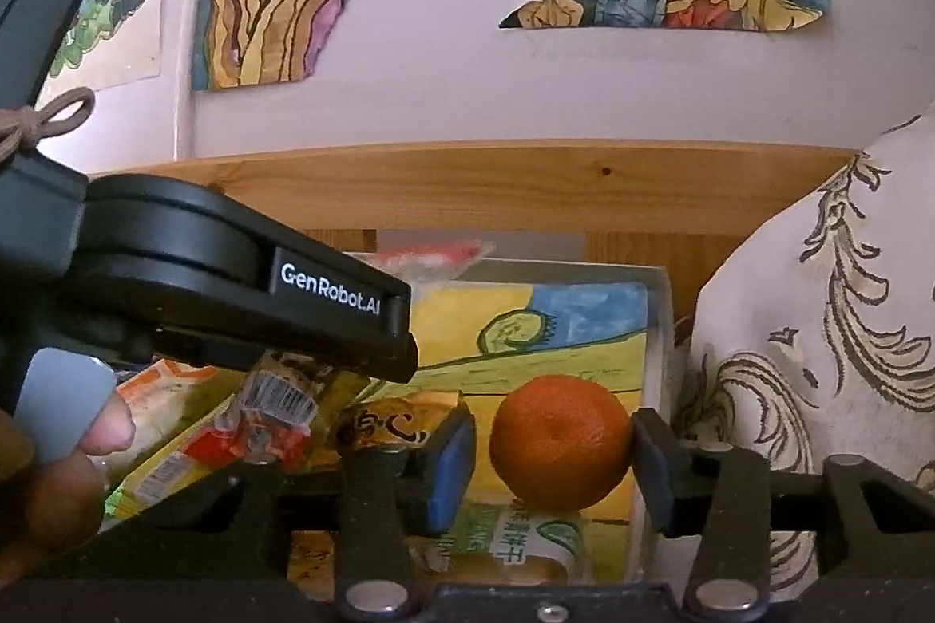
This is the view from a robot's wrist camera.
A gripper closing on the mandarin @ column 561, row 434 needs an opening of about 1.2 in.
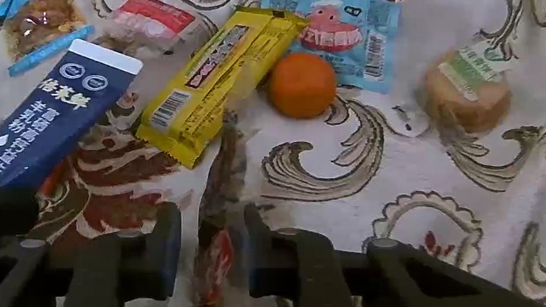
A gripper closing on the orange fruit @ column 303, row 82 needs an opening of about 1.5 in.
